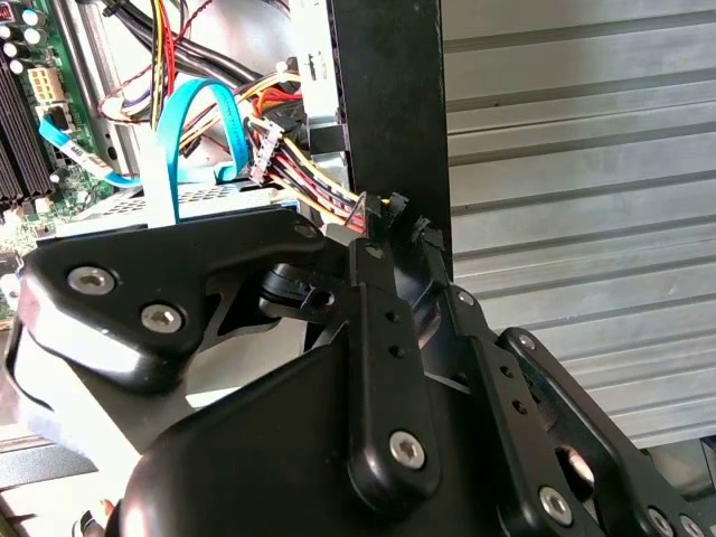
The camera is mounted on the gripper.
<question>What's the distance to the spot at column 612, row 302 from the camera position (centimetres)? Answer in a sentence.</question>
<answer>From the viewpoint of this photo, the spot at column 612, row 302 is 40.7 centimetres away.</answer>
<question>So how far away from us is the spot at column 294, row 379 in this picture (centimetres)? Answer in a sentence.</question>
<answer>The spot at column 294, row 379 has a depth from the camera of 7.6 centimetres.</answer>
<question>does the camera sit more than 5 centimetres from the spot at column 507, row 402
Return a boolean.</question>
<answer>True</answer>
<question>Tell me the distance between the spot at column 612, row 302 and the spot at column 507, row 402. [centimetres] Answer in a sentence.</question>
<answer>The straight-line distance between the spot at column 612, row 302 and the spot at column 507, row 402 is 38.3 centimetres.</answer>
